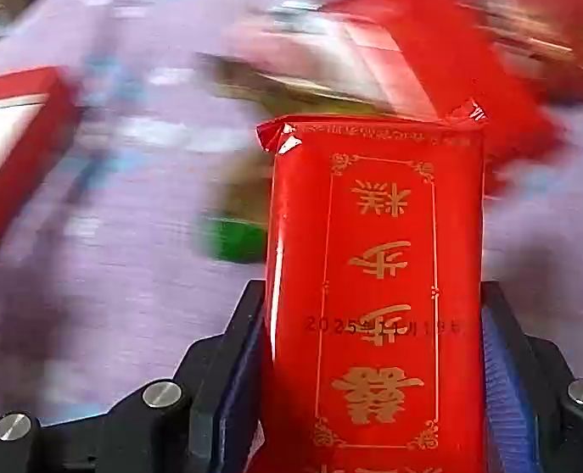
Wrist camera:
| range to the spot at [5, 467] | 6 cm |
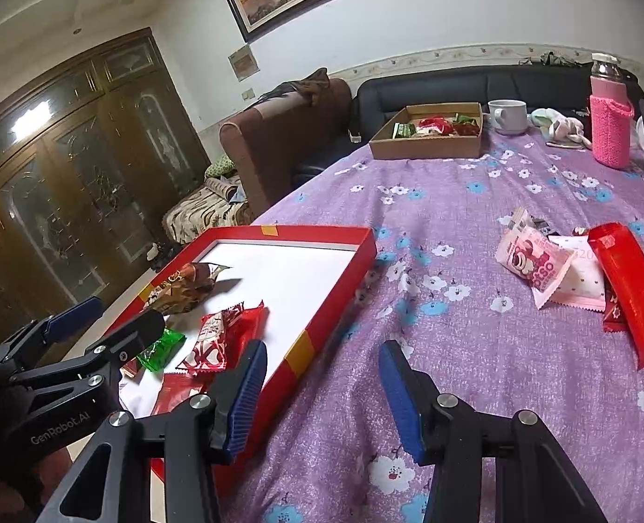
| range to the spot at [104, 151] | 213 cm |
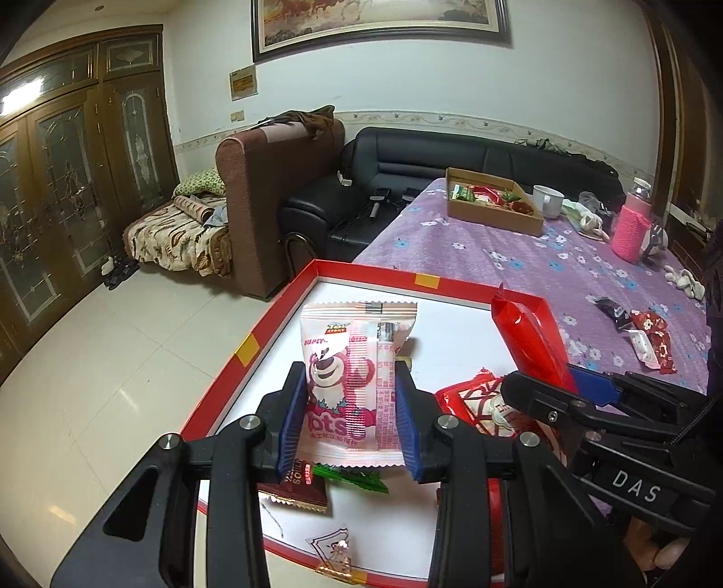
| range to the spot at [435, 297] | 28 cm |
